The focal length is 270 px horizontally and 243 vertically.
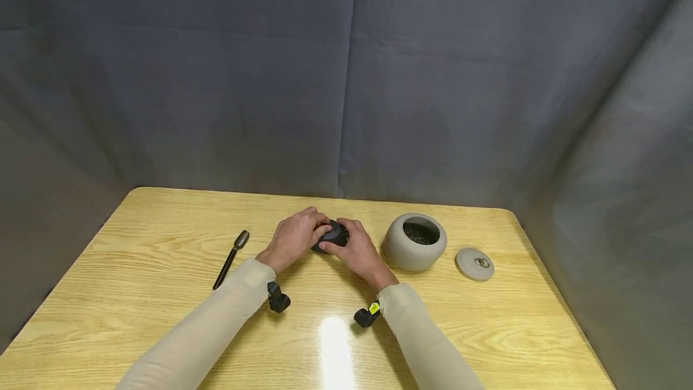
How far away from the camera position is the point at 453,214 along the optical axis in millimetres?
711

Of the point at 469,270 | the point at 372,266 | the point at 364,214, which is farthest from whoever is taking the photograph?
the point at 364,214

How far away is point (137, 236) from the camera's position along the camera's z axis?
0.572 m

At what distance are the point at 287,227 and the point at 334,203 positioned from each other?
9.14 inches

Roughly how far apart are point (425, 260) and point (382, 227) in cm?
14.7

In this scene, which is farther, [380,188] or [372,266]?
[380,188]

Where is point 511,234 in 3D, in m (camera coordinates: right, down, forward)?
(0.423, 0.109, 0.687)

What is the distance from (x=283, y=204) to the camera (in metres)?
0.703

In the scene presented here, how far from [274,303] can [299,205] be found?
12.36 inches

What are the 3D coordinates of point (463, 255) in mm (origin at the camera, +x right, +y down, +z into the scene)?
(266, 149, 607)

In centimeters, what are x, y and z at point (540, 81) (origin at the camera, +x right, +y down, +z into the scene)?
(34.9, -22.2, 48.3)

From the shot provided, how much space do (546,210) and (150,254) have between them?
0.847m

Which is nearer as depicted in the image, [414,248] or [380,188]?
[414,248]

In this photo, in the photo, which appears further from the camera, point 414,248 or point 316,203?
point 316,203

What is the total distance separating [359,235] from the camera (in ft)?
1.725

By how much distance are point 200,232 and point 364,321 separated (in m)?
0.402

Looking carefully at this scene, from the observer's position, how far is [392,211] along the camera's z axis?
0.688 metres

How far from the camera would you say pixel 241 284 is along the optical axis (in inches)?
15.16

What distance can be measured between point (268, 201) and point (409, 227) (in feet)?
1.176

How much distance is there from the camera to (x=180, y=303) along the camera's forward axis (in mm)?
497

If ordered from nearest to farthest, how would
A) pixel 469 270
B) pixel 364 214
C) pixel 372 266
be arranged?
pixel 372 266 < pixel 469 270 < pixel 364 214

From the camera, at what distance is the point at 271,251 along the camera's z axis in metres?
0.468

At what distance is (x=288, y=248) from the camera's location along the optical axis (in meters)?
0.467
